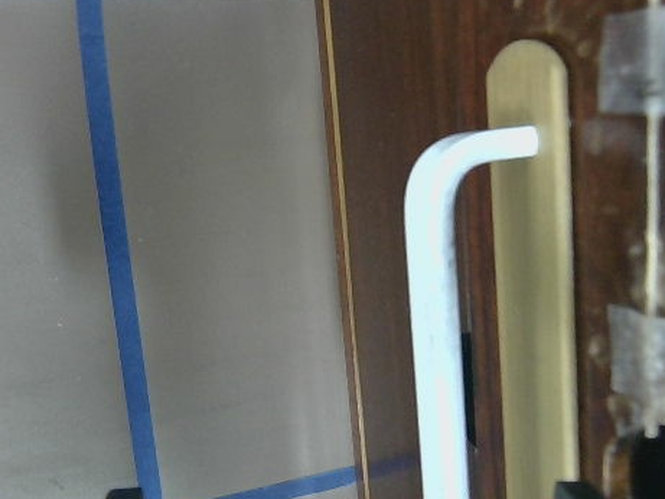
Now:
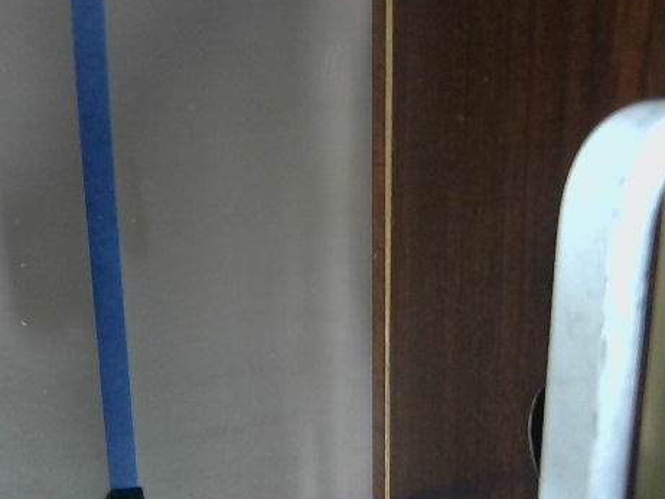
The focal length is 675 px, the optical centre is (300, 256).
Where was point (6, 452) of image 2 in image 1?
[51, 428]
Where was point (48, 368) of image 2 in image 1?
[80, 360]
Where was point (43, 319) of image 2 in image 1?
[75, 321]
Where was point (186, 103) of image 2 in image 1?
[176, 146]
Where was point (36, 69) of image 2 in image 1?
[60, 129]
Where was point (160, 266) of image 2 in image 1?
[164, 275]
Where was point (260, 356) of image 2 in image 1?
[249, 345]
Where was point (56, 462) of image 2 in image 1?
[90, 435]
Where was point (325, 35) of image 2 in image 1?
[283, 85]
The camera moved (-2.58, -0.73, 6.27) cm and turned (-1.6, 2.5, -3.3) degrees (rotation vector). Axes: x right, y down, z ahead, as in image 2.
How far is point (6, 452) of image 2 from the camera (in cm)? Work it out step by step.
Match in image 1: (51, 428)
Lens distortion: small
Corrected for the turn = (51, 428) rotated by (1.6, -2.5, 3.3) degrees = (10, 395)
Parallax in y = 395 - 452 = -57 px
Pixels from centre = 395 - 256 = 139 px
Depth = (focal length × move down - pixels from centre × move ahead) / parallax = (675 × (-0.73) - 139 × 6.27) / (-57) = (-492.75 - 871.53) / (-57) = -1364.28 / (-57) = 23.9 cm
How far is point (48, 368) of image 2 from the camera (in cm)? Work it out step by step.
Match in image 1: (80, 360)
Lens distortion: small
Corrected for the turn = (80, 360) rotated by (1.6, -2.5, 3.3) degrees = (43, 328)
Parallax in y = 328 - 368 = -40 px
Pixels from centre = 328 - 256 = 72 px
Depth = (focal length × move down - pixels from centre × move ahead) / parallax = (675 × (-0.73) - 72 × 6.27) / (-40) = (-492.75 - 451.44) / (-40) = -944.19 / (-40) = 23.6 cm
